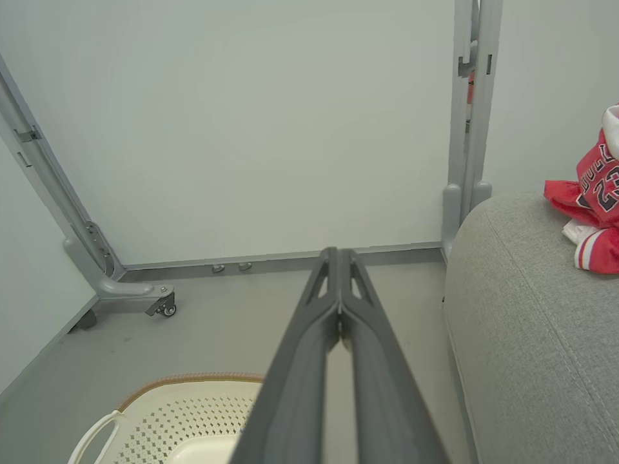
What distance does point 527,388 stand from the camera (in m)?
0.250

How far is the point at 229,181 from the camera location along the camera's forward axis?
764 millimetres

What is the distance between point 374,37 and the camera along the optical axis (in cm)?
57.1

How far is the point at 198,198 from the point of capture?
31.51 inches

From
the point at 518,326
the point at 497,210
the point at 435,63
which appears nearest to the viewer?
the point at 518,326

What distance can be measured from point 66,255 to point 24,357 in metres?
0.230

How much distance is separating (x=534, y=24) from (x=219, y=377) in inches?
31.19

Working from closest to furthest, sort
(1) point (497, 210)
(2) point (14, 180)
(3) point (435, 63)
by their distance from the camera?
(1) point (497, 210) < (3) point (435, 63) < (2) point (14, 180)

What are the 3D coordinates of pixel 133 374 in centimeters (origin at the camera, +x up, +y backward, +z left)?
(-31.3, -70.3, 38.4)

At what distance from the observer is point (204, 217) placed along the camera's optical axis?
828mm

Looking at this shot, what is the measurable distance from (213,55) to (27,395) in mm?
842

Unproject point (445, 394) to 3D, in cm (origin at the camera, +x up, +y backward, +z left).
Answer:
(-28.2, -53.0, -23.7)

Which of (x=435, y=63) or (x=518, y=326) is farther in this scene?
(x=435, y=63)

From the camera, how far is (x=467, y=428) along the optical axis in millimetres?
477

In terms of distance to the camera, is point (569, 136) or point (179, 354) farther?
point (179, 354)

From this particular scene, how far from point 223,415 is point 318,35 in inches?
26.77

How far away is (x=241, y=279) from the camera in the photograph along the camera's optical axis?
3.014 feet

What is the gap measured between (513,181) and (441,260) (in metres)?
0.262

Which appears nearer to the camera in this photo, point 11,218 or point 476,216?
point 476,216

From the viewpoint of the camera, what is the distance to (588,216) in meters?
0.291

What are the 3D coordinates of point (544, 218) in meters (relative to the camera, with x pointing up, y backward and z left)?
(0.016, -0.349, -0.275)

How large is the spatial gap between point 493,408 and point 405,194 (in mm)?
503

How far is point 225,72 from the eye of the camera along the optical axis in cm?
63.8
